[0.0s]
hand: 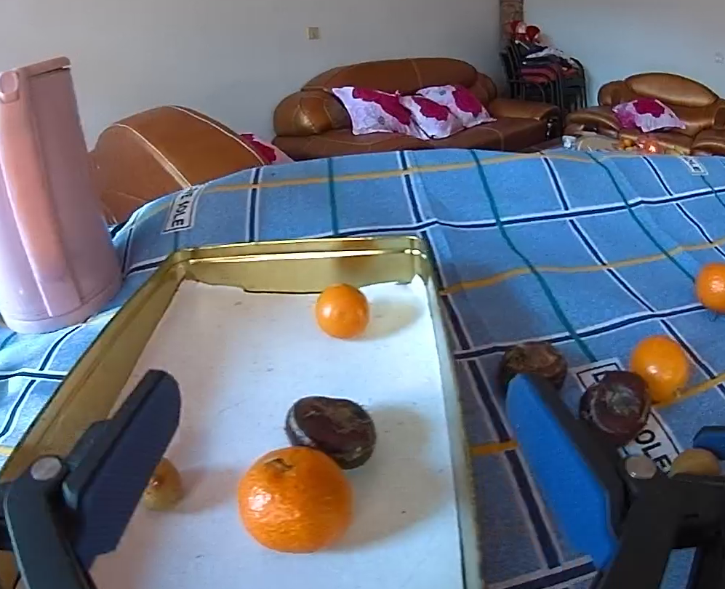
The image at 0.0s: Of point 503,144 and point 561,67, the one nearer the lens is point 503,144.
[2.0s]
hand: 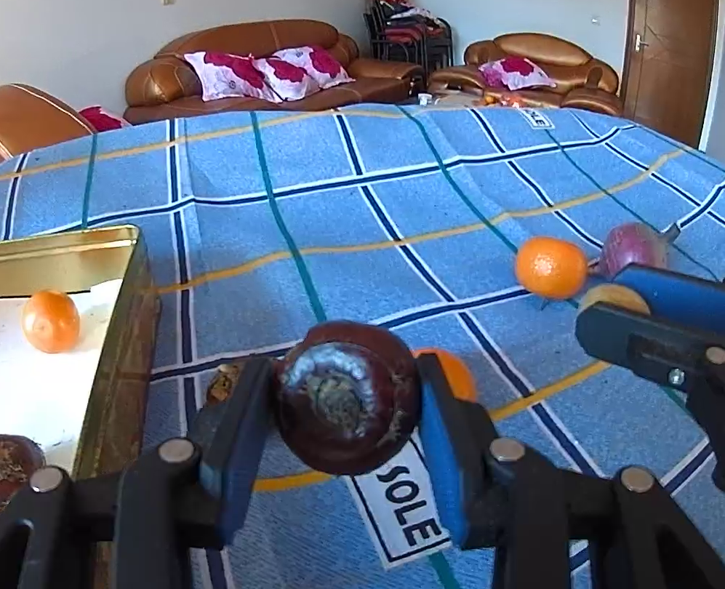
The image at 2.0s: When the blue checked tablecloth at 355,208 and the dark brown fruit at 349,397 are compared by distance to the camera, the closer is the dark brown fruit.
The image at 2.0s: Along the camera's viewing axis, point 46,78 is 6 ft out.
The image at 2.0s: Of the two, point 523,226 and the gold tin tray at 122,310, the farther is point 523,226.
